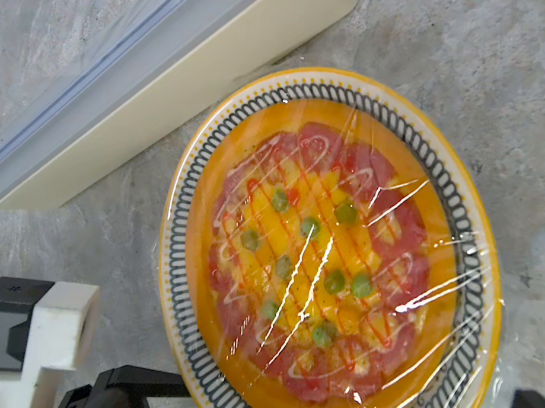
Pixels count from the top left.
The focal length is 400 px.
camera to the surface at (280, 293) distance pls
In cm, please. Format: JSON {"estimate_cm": 22.6}
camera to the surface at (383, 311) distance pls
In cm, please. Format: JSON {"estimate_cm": 19.2}
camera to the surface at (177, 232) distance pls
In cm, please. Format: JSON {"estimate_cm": 25.4}
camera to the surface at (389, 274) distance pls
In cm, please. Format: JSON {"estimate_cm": 19.0}
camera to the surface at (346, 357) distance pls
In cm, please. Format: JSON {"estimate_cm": 20.4}
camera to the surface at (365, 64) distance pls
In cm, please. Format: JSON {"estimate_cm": 23.0}
